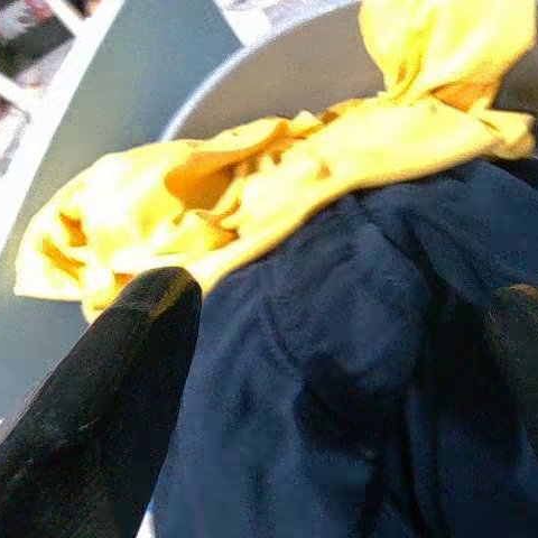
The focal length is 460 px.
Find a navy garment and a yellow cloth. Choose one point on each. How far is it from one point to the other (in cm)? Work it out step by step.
Navy garment: pixel (348, 409), depth ≈ 12.0 cm
Yellow cloth: pixel (203, 206), depth ≈ 21.3 cm
Difference across the image ≈ 9.1 cm
Depth difference = 21.3 - 12.0 = 9.3 cm
Straight-line distance = √(difference across the image² + depth difference²) = √(9.1² + 9.3²) = 13.0 cm
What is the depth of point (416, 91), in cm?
30.6
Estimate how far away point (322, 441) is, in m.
0.12
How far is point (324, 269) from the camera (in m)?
0.15
